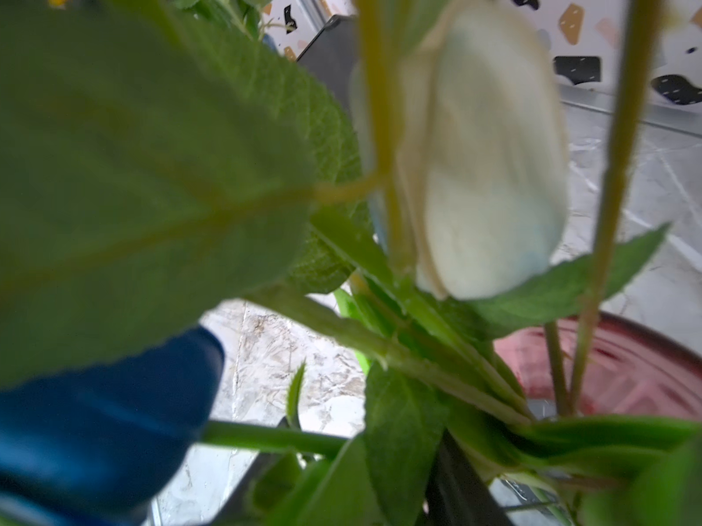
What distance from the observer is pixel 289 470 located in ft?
0.251

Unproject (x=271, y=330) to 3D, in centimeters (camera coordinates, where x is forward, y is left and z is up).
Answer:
(42.8, 11.4, -9.0)

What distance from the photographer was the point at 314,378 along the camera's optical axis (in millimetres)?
365

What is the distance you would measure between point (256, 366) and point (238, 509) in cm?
38.1

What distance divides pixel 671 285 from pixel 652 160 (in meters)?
0.121

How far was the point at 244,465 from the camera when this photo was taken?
1.204ft

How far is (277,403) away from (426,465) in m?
0.351

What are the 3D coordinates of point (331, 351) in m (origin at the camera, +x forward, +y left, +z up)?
(0.366, 0.023, -0.102)

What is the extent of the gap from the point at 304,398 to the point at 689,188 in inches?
17.06

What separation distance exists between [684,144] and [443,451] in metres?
0.382

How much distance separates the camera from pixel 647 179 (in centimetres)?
27.2

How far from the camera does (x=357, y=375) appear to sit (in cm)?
34.0

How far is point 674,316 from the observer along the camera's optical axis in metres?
0.229

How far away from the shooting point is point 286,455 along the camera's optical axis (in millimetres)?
78

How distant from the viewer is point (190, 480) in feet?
1.306

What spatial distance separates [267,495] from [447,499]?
0.040 metres

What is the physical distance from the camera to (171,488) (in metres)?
0.409

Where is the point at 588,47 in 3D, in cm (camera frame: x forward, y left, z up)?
(32.3, -26.9, 22.7)
